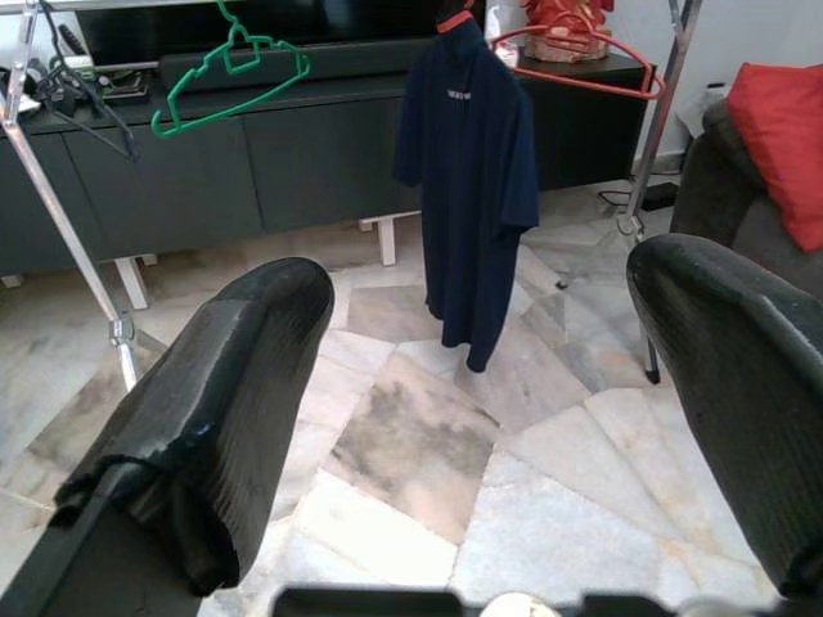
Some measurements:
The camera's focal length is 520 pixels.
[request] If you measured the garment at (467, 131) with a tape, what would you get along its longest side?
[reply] 655 mm.
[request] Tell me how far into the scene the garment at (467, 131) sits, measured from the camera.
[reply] 894 mm.
